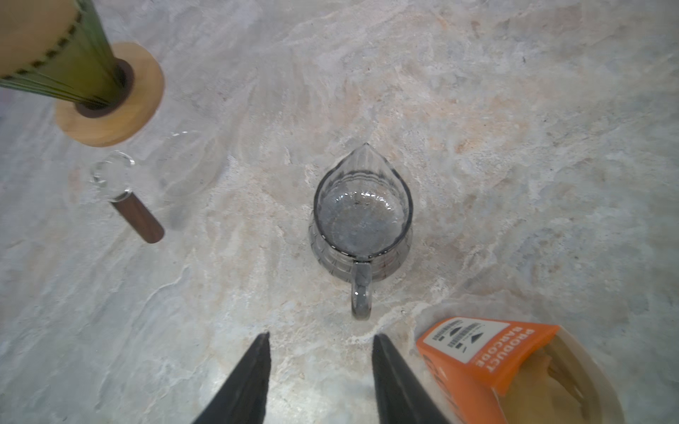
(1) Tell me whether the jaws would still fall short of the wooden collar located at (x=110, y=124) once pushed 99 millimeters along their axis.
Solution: yes
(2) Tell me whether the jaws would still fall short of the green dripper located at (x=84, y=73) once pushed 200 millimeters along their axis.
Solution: no
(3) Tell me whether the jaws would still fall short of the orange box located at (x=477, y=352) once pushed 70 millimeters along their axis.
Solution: no
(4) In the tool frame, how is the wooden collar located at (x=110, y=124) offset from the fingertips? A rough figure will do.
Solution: 18 centimeters to the left, 6 centimeters up, 16 centimeters forward
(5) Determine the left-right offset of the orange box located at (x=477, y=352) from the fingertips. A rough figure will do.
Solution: 10 centimeters to the right
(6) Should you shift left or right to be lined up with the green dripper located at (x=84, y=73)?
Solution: left
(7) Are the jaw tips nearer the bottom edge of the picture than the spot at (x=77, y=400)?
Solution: no
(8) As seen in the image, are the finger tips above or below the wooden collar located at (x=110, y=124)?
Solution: below
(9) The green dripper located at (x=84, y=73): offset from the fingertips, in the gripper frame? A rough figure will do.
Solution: 17 centimeters to the left, 9 centimeters up, 14 centimeters forward
